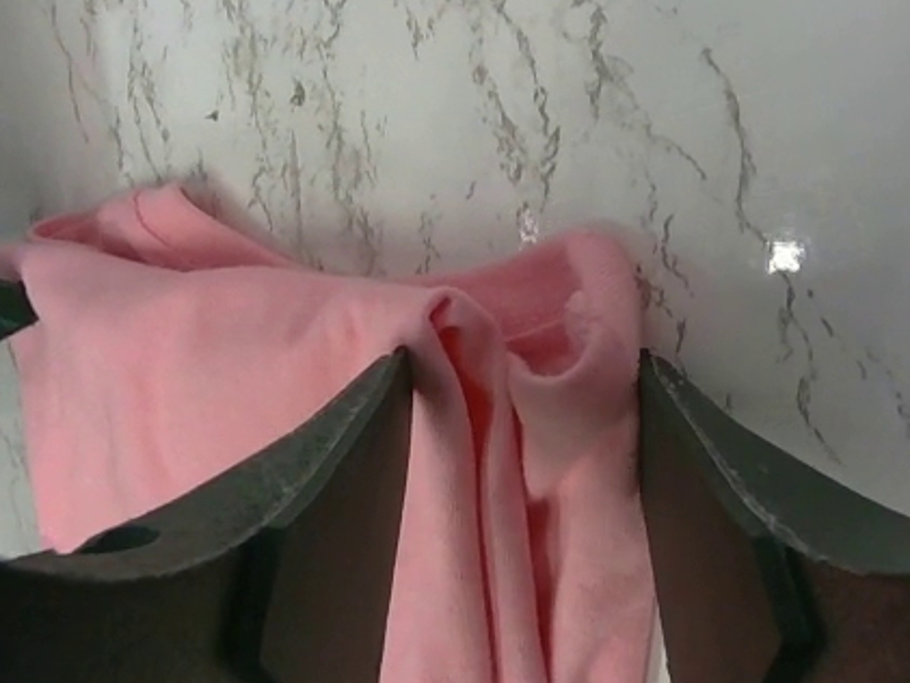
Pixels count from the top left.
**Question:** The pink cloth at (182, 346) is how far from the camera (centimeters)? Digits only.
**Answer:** 20.0

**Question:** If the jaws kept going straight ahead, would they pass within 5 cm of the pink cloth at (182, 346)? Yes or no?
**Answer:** no

